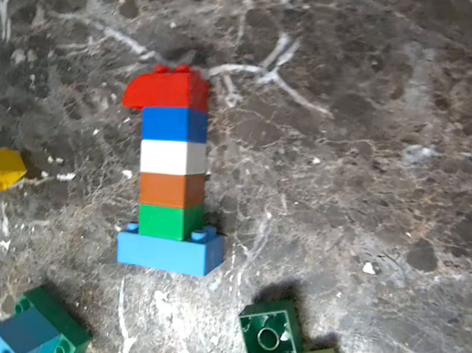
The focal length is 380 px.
* **depth of the light blue oblong brick at <170, 253>:** 24.0 centimeters
* **the red brick at <166, 89> longest visible dimension:** 5.2 centimeters
